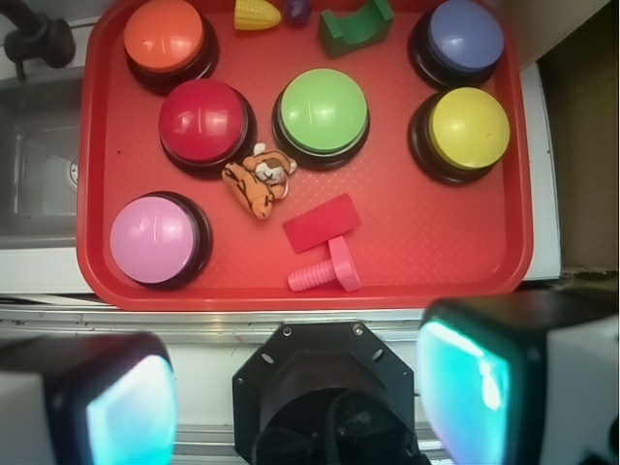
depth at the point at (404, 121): 11.7 inches.
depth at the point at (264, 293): 11.0 inches.
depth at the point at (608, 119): 9.8 inches.
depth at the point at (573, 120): 11.4 inches.
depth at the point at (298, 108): 10.2 inches.
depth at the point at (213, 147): 10.1 inches.
